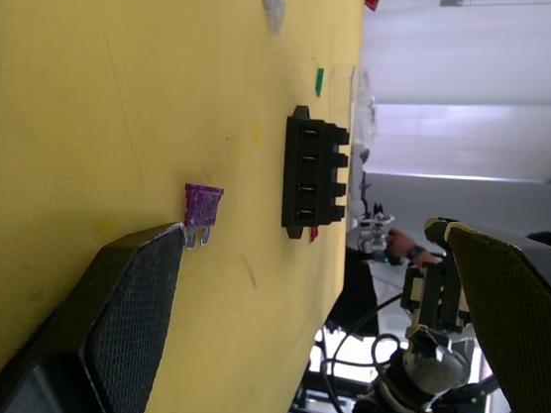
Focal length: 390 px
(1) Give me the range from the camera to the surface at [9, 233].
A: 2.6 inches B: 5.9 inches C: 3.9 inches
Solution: A
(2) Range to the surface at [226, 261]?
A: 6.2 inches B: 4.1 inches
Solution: A
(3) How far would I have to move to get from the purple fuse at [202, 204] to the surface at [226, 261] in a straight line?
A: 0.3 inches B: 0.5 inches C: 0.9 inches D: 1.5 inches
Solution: D
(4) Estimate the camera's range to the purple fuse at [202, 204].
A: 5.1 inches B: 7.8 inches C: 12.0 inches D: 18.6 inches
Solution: A
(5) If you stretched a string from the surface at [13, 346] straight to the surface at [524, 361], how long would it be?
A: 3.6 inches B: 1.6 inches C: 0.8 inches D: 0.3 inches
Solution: A
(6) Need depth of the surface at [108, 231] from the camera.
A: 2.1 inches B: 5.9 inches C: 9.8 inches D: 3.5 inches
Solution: D
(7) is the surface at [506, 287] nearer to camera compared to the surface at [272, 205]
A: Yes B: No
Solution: A
